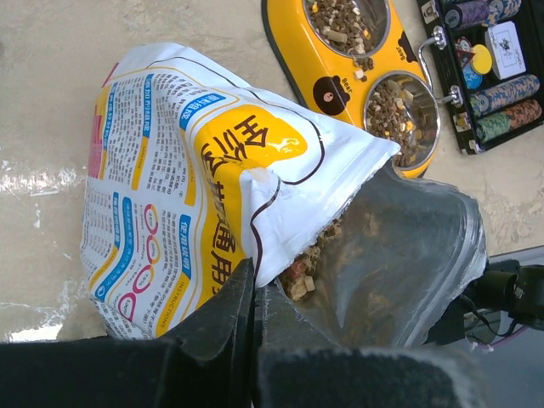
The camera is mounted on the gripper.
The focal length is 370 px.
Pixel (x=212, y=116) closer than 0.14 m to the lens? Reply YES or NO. NO
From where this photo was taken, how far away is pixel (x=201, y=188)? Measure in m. Around 0.180 m.
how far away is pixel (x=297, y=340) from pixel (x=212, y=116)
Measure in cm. They're about 12.7 cm apart.
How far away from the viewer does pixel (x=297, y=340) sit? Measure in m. Around 0.074 m.
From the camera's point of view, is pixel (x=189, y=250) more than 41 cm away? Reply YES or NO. NO
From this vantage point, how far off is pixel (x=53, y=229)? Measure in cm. Roughly 38.6 cm from the viewpoint.
